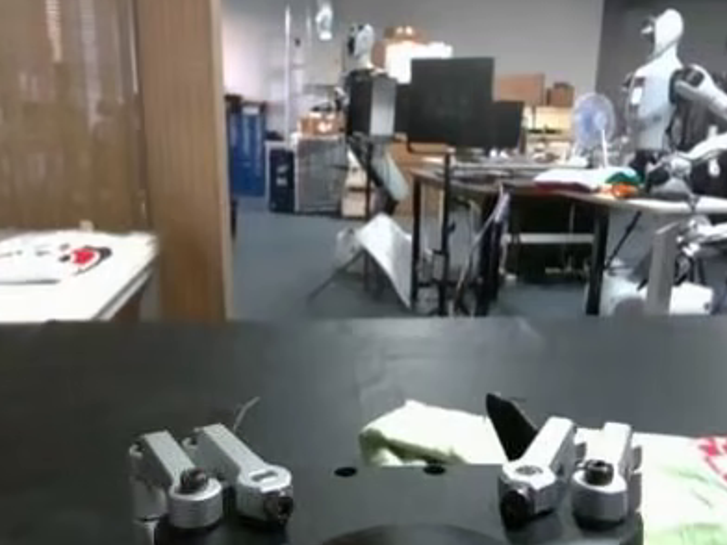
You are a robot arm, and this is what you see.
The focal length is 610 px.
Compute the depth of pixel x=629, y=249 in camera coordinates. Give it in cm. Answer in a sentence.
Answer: The camera sees pixel x=629, y=249 at a depth of 366.5 cm.
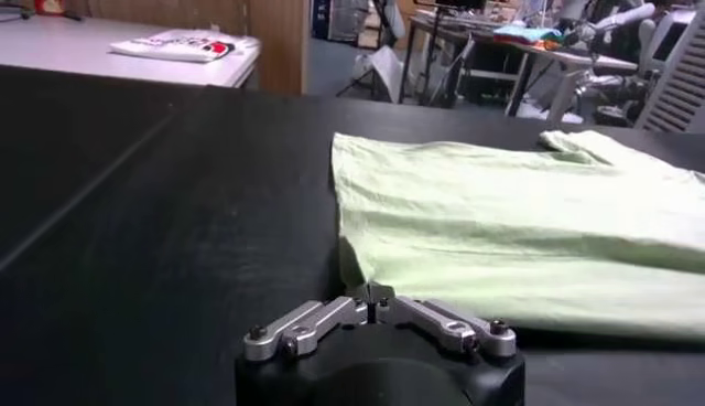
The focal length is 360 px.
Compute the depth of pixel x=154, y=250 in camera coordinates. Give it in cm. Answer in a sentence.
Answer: The camera sees pixel x=154, y=250 at a depth of 26.4 cm.
